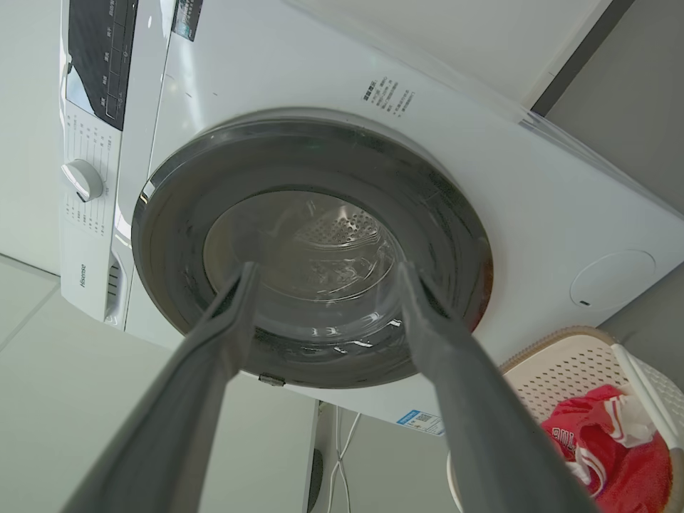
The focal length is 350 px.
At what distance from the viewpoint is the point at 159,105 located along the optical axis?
0.391m

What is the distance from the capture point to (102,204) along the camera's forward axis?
47.9 cm

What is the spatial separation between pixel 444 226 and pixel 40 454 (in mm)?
1187

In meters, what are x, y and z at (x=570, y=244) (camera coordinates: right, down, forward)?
(0.302, -0.017, 0.480)

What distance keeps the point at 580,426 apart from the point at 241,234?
0.505 metres

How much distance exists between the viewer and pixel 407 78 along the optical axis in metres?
0.363

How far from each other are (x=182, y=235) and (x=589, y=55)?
100.4cm

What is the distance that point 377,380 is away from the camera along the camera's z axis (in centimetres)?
62.5

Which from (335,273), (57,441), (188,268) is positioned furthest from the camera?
(57,441)

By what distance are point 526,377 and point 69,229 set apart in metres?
0.750

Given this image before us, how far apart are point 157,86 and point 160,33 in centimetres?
5.4

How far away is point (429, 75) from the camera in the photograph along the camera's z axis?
14.20 inches

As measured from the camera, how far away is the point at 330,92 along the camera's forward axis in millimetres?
373

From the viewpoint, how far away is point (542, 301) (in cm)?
54.4

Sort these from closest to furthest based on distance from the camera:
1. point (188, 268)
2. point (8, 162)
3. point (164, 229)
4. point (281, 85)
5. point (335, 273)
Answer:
point (281, 85) < point (164, 229) < point (188, 268) < point (335, 273) < point (8, 162)

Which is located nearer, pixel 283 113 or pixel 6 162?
pixel 283 113

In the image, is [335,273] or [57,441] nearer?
[335,273]

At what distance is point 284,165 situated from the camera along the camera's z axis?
0.381 meters

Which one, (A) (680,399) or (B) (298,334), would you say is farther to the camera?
(B) (298,334)

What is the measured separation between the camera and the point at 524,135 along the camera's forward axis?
0.395 m

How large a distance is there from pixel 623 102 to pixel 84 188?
38.68 inches

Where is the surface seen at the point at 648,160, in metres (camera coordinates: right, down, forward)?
(0.538, -0.169, 0.629)

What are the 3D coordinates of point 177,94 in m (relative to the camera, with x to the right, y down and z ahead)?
(-0.185, -0.182, 0.381)
